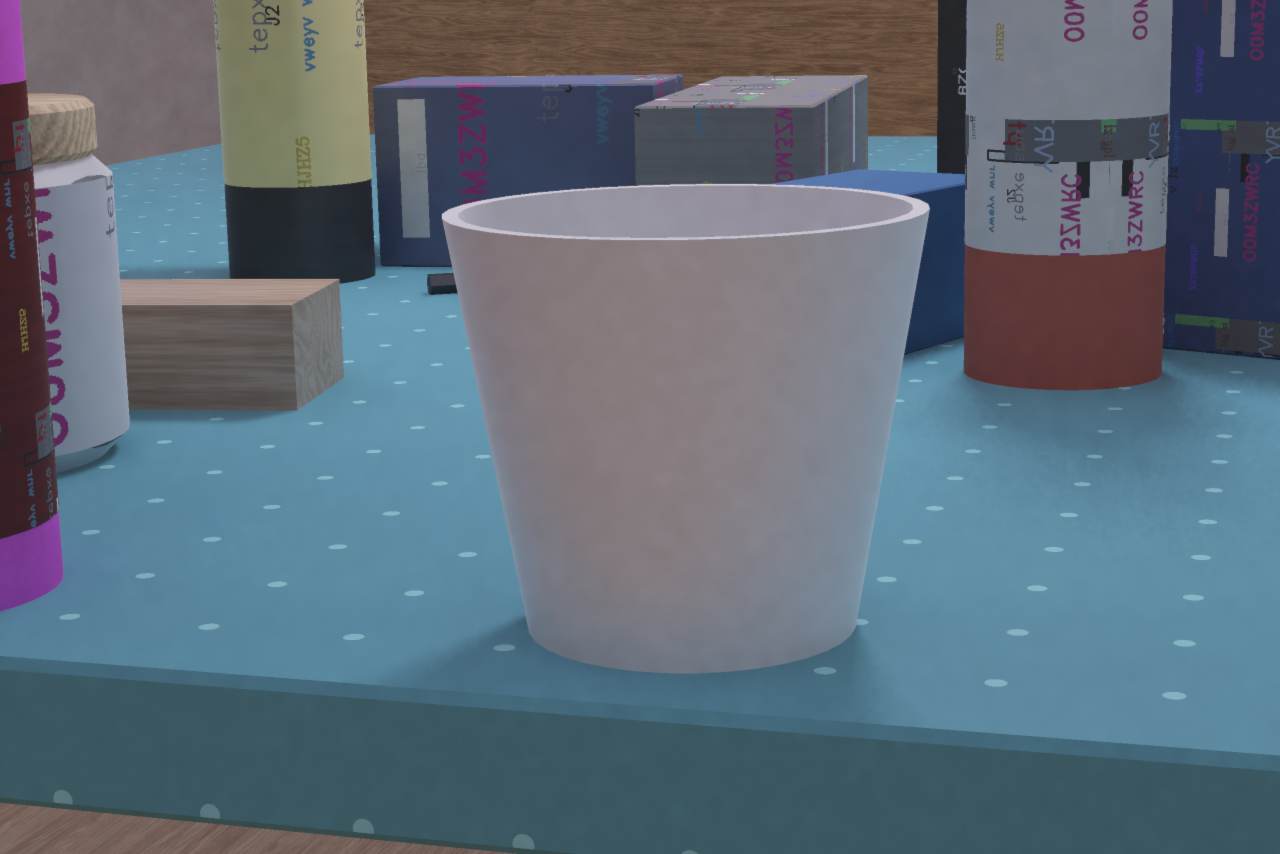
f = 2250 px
Query: Estimate depth: the point at (1154, 693). (in millimetres)
Result: 394
Query: What is the depth value of the cup at (689, 409) (millimetres)?
Result: 391
Query: How far back from the lens is the point at (1240, 11) (millimetres)?
Result: 690
Query: Length of the straight line joining the point at (437, 199) and the cup at (689, 409) (millimetres)?
Result: 569
